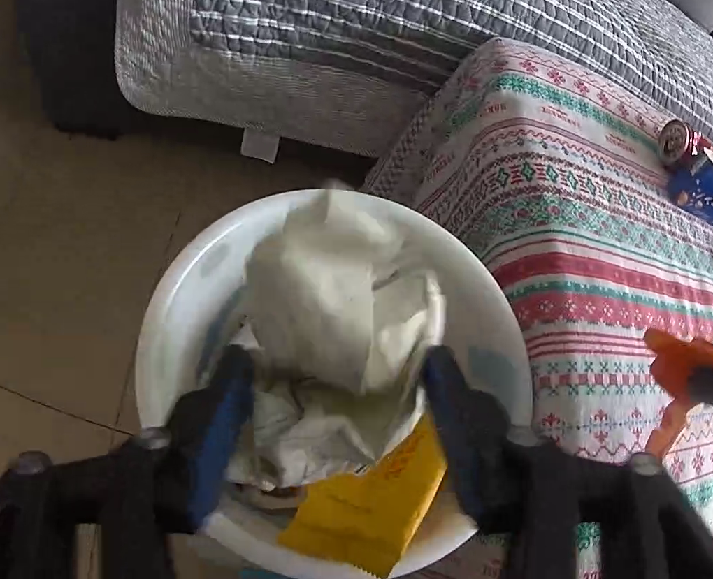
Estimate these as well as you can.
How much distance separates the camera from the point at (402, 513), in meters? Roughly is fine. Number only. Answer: 0.15
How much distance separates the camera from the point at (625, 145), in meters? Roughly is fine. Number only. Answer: 0.31
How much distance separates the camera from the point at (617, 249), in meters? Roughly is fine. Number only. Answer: 0.24
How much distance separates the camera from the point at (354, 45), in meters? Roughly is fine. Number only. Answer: 0.36
